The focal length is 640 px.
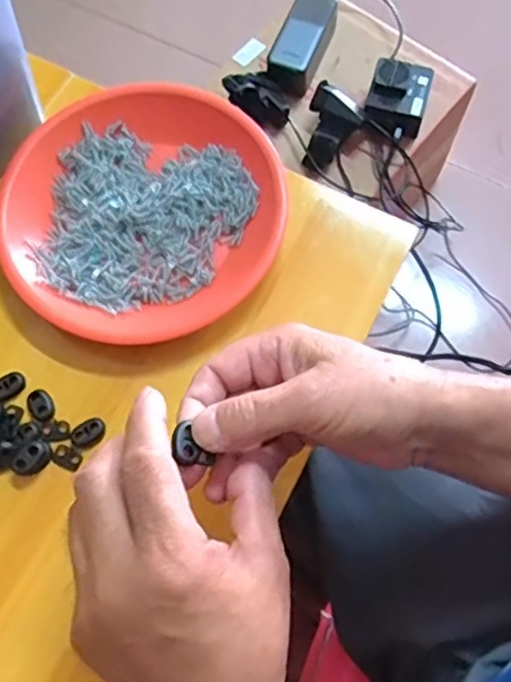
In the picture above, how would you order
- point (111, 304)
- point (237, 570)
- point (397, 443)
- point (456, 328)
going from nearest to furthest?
point (237, 570) < point (397, 443) < point (111, 304) < point (456, 328)

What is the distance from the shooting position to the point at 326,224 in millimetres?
461

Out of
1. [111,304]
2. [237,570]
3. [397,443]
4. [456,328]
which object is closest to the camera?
[237,570]

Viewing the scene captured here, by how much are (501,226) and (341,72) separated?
1.347ft

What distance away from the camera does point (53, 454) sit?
1.370 feet

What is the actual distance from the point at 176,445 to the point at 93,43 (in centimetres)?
111.9

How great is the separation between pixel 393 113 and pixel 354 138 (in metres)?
0.058

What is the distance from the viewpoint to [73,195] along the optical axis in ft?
1.519

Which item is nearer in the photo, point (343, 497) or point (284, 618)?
point (284, 618)

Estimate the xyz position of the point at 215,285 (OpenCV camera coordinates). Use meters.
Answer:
(-0.027, -0.038, 0.441)

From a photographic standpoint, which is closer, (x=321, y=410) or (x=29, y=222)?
(x=321, y=410)

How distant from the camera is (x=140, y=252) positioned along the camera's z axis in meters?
0.450

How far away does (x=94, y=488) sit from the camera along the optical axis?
0.286m

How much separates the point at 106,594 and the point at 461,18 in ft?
4.984

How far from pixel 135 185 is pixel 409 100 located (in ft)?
1.421

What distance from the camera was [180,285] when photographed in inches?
17.43

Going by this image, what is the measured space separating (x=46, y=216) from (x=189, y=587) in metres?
0.299

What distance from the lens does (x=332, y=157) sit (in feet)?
2.509

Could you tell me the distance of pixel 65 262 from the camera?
0.443 metres

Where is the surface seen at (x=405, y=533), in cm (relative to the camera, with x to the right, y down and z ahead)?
(10.3, 13.1, 44.6)

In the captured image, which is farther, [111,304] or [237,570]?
[111,304]

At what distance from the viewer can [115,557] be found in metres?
0.269

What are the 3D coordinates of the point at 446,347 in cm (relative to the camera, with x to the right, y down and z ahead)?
(28.0, 1.0, 93.8)
